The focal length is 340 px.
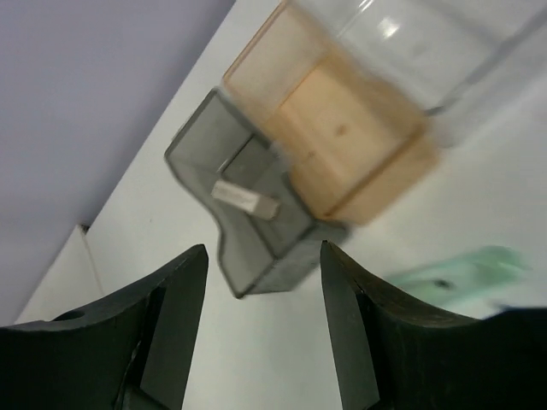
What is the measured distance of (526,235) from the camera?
19.0 cm

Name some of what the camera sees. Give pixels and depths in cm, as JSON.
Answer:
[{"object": "containers", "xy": [342, 137], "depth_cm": 27.2}]

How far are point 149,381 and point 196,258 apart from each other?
0.053 metres

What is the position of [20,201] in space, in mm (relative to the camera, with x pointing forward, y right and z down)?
(440, -335, -8)

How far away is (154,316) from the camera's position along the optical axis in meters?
0.085

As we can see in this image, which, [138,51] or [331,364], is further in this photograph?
[138,51]

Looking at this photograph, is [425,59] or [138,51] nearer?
[425,59]

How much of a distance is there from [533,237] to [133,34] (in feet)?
1.378

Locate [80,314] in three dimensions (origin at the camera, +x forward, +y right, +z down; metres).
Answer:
(0.075, -0.044, 0.024)

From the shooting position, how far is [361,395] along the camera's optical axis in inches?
3.26

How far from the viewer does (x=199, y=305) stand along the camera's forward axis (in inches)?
5.31

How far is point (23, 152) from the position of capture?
40.1 cm

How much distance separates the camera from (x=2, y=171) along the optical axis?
0.402 metres

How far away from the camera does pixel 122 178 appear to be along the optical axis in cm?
46.3

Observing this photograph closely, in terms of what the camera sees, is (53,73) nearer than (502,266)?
No

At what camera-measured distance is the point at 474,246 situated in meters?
0.204

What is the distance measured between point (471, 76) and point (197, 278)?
8.61 inches

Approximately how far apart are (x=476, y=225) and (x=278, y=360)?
17.6 cm
